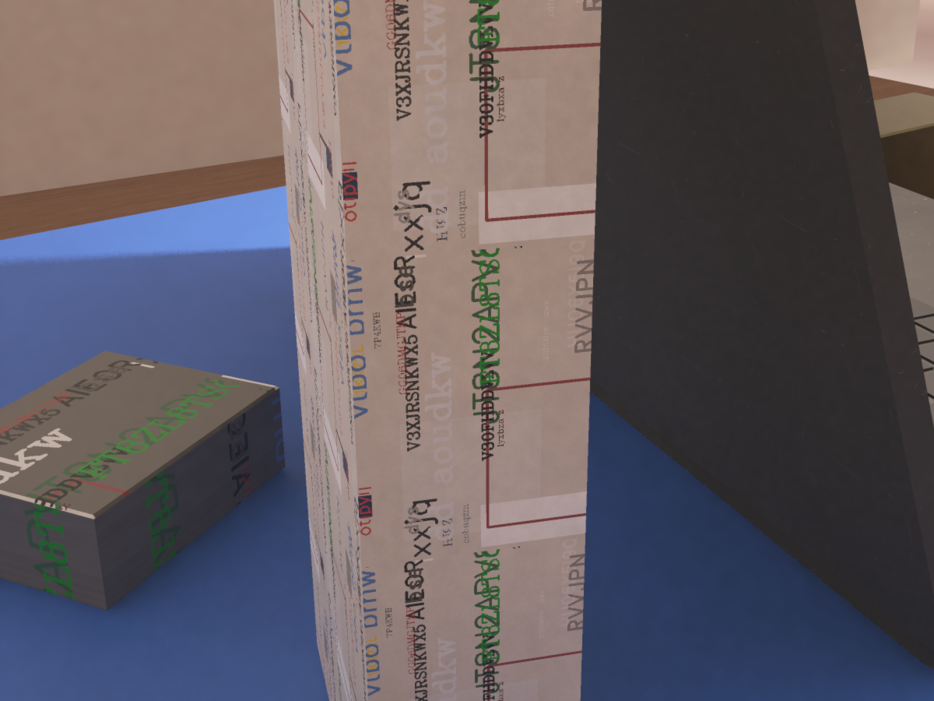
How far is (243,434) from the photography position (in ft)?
1.255

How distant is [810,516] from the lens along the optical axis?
334 millimetres

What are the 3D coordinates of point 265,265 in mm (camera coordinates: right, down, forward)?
(-90, -38, 582)

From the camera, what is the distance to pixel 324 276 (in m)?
0.220

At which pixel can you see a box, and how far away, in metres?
(126, 470), 0.348 metres

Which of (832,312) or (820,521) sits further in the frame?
(820,521)

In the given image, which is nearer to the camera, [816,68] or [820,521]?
[816,68]

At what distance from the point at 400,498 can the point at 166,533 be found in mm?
169

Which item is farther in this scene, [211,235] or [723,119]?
[211,235]

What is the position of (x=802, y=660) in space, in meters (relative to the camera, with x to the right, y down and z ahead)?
(0.082, 0.075, 0.316)

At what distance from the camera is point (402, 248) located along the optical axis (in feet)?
0.620

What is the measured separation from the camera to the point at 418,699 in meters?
0.221

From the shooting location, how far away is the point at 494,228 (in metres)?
0.191

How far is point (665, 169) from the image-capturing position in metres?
0.309

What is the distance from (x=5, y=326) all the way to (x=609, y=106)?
0.299 meters

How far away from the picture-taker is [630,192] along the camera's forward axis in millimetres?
336

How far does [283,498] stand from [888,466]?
0.605ft

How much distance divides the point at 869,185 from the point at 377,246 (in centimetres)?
10.4
